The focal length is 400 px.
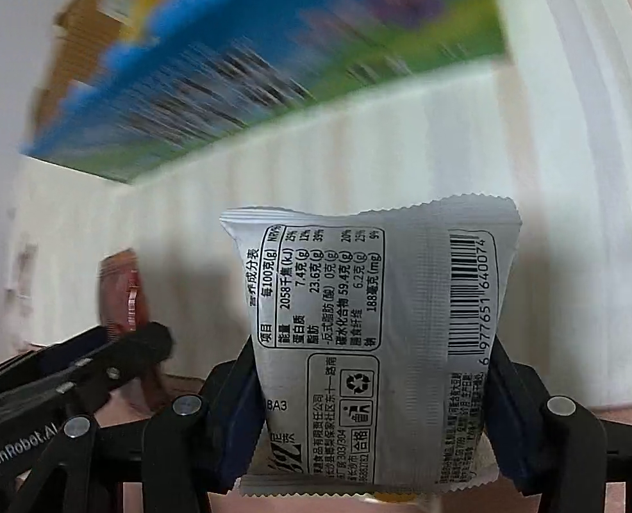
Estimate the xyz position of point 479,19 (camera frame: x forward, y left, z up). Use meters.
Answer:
(0.153, -0.075, 0.113)

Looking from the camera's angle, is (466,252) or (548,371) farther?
(548,371)

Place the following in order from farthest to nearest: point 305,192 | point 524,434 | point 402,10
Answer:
1. point 305,192
2. point 402,10
3. point 524,434

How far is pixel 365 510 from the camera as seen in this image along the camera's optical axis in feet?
0.733

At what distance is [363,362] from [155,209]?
0.314 m

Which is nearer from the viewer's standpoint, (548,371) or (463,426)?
(463,426)

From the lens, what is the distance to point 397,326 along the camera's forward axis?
9.0cm

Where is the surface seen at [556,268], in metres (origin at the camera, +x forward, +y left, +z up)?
(0.171, -0.118, -0.007)

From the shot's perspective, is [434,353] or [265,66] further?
[265,66]

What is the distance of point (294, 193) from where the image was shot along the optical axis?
0.870 ft

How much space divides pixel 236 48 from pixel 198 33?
2.3 centimetres

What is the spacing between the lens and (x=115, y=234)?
380 millimetres

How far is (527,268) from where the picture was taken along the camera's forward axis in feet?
0.586

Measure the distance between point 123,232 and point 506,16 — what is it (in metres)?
0.382

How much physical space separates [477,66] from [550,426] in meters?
0.196

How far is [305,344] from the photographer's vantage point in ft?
0.306

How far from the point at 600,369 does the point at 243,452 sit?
177 mm

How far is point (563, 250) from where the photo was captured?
6.63 inches

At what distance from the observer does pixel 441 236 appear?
3.53 inches

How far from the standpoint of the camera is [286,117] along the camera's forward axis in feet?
0.848

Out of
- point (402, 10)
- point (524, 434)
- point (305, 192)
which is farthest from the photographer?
point (305, 192)

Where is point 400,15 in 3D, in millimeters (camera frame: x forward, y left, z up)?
(153, -36, 110)

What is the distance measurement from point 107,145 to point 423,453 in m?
0.289
